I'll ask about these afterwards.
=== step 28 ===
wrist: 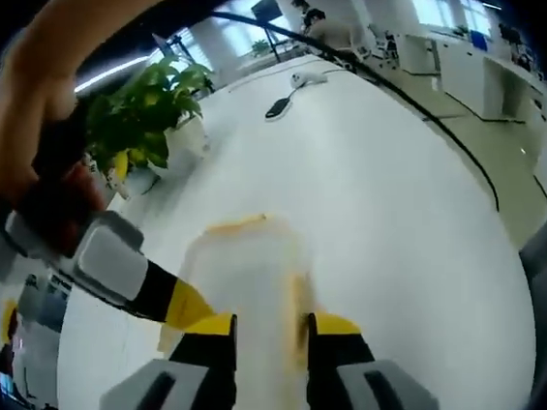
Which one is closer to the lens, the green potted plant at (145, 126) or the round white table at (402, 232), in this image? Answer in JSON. {"value": "round white table"}
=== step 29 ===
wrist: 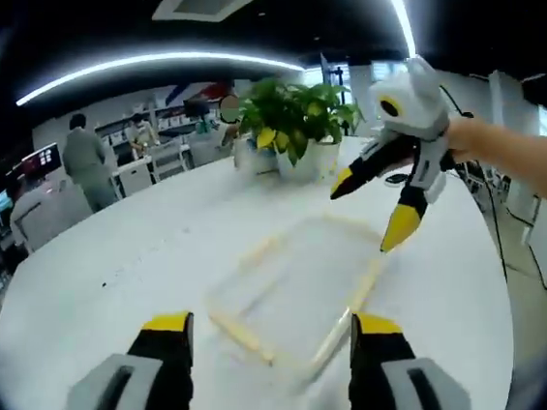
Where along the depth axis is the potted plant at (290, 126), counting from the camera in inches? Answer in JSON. {"value_in": 19.5}
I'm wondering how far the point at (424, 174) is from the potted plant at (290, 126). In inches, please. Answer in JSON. {"value_in": 15.4}
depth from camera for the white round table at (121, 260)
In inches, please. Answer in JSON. {"value_in": 12.5}
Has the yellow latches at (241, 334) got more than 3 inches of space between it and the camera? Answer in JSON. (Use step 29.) {"value": true}
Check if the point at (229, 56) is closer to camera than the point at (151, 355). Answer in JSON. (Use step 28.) {"value": false}
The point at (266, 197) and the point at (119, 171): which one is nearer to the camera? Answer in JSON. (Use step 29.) {"value": "point at (266, 197)"}
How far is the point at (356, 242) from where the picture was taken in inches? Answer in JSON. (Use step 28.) {"value_in": 7.7}
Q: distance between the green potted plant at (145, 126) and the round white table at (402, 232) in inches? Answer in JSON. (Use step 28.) {"value_in": 19.1}
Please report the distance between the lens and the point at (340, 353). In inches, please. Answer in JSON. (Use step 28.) {"value_in": 2.5}
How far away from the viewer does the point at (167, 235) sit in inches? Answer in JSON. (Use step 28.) {"value_in": 13.8}
